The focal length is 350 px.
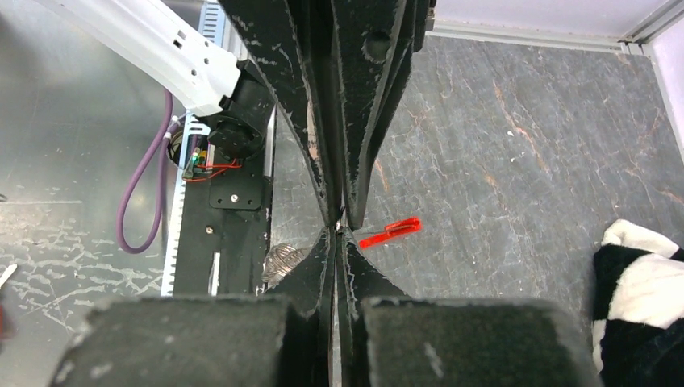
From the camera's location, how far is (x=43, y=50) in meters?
0.500

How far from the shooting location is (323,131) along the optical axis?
0.121 metres

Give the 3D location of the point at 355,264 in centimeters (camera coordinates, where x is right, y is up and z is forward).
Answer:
(0.4, -2.0, 9.9)

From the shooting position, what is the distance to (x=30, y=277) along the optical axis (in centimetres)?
41.6

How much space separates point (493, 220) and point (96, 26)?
0.522 meters

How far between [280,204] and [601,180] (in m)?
0.521

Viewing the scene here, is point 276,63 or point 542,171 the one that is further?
point 542,171

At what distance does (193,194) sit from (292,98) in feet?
1.313

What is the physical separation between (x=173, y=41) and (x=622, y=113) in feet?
2.360

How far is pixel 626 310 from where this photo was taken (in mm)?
420

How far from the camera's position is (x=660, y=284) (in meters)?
0.414

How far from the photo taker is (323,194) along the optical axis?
0.455 feet

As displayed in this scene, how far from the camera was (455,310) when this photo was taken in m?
0.033

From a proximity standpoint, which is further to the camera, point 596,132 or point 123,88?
point 596,132

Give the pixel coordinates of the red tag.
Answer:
(391, 231)

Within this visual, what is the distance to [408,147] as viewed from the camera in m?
0.539

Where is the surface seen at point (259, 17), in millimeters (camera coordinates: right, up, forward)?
(-22, 48, 94)

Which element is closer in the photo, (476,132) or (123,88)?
(123,88)
